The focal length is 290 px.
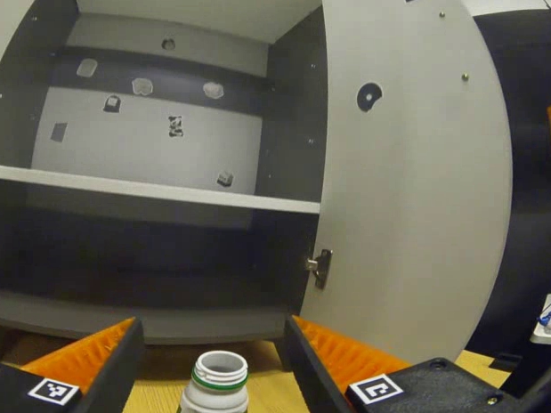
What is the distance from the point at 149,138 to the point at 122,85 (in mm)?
149

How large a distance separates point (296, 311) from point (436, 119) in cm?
35.0

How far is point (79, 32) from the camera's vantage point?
404mm

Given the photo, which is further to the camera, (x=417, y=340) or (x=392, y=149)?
(x=392, y=149)

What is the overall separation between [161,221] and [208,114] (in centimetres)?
28.1

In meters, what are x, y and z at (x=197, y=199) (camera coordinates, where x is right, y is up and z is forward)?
(-0.085, 0.008, 0.303)

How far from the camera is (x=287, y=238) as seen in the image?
1.558 feet

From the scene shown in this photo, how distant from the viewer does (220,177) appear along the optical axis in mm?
616

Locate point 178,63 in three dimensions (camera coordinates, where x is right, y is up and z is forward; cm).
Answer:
(-20.1, 36.0, 52.8)

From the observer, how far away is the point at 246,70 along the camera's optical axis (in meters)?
0.606

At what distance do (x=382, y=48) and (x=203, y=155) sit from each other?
43.2cm

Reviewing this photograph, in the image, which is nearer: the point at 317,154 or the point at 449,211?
the point at 449,211

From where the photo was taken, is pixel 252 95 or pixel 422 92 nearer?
pixel 422 92

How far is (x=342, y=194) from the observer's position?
0.370 meters

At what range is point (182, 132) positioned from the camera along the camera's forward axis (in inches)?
21.90

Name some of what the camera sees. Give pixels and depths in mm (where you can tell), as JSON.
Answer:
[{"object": "cabinet", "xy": [147, 158], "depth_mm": 531}, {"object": "dark floor panel", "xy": [129, 314]}]

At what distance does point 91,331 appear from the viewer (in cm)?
26.1

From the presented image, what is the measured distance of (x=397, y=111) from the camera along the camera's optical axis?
290mm
